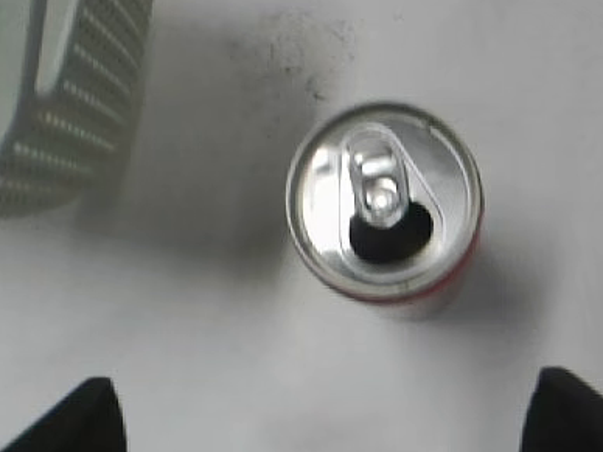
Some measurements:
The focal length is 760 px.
In the real world, how wide is the can at 383,199? A rough figure will do. Use a full sentence.
A gripper closing on the can at 383,199 needs an opening of about 2 inches.
Say the depth of the can at 383,199. A rough figure will do. Use a full sentence.
The distance between the lens and the can at 383,199 is 8 inches.
